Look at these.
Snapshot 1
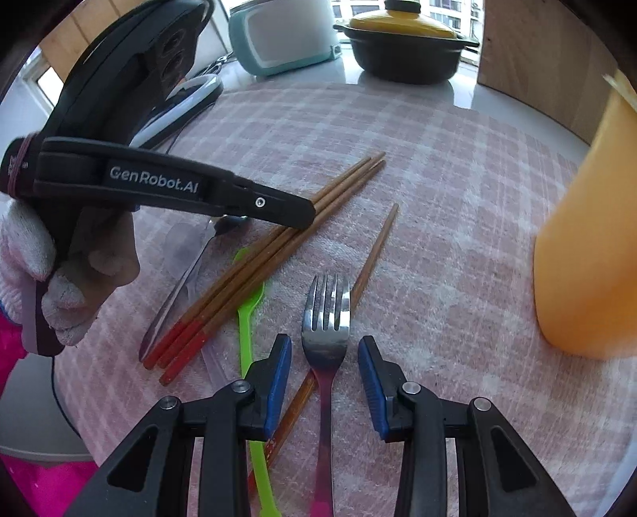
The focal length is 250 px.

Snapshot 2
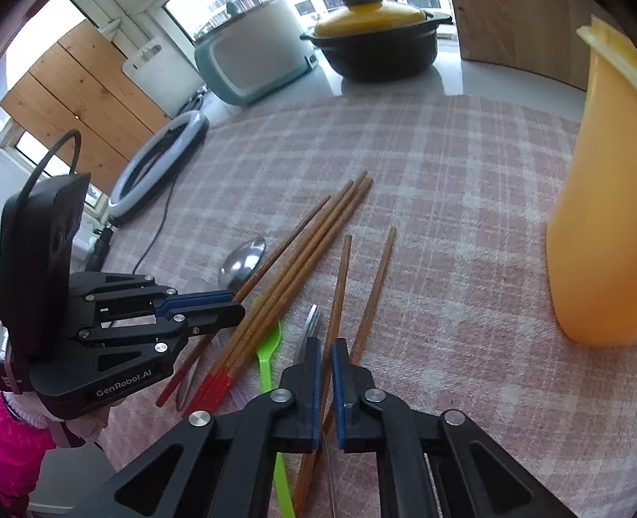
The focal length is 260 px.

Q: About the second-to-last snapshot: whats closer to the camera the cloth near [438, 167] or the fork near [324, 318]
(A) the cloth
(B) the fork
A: (B)
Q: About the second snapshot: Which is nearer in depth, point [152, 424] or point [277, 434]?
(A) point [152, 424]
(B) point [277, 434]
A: (B)
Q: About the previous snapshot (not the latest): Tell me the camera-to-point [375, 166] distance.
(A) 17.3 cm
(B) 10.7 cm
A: (A)
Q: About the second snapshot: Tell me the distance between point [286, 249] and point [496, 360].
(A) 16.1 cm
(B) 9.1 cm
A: (A)
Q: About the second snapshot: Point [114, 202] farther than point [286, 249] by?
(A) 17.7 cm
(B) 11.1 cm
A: (A)
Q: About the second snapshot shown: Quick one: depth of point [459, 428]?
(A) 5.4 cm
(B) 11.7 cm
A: (A)
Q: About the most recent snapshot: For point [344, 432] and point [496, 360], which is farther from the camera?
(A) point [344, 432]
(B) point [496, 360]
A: (B)
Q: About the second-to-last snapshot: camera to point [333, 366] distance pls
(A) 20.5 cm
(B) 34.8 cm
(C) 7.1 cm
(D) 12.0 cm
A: (D)
